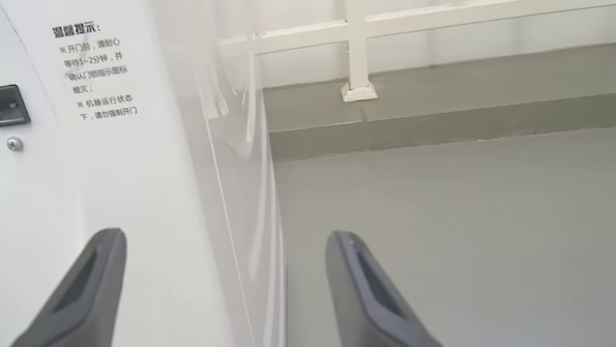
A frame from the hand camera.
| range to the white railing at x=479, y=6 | 100.3 cm |
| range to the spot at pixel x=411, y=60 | 113.9 cm |
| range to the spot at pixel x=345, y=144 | 101.8 cm |
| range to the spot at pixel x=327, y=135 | 100.4 cm |
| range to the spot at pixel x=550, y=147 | 98.7 cm |
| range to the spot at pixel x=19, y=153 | 25.0 cm |
